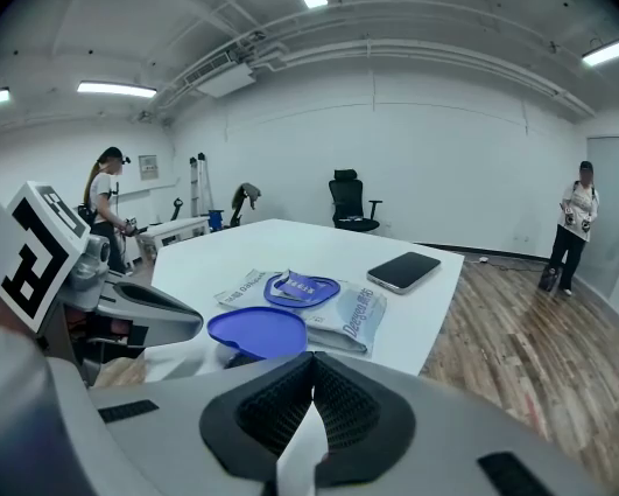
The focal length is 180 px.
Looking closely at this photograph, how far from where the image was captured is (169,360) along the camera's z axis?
0.482ft

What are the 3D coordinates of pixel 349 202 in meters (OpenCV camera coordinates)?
(0.551, -0.643, 2.405)

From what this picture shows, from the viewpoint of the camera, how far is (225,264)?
40.0cm

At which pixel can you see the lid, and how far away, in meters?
(255, 330), 0.163 meters

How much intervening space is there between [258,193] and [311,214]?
88.0 centimetres

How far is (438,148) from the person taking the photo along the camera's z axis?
192.1cm

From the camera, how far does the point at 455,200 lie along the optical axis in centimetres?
205.1

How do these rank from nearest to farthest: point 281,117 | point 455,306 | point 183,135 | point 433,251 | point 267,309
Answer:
point 267,309 < point 433,251 < point 455,306 < point 281,117 < point 183,135

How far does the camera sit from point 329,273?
31.9 centimetres

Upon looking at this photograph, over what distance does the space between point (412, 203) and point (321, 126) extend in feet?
5.636

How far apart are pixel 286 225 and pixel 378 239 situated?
1.401ft

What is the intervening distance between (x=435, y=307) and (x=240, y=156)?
339.9 cm

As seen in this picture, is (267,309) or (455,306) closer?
(267,309)

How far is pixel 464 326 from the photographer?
0.957 meters

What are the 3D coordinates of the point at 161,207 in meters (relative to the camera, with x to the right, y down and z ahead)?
(-3.169, -0.933, 3.136)

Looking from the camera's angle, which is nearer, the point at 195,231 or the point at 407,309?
the point at 407,309

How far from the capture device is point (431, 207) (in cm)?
220.5

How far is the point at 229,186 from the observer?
3066 mm
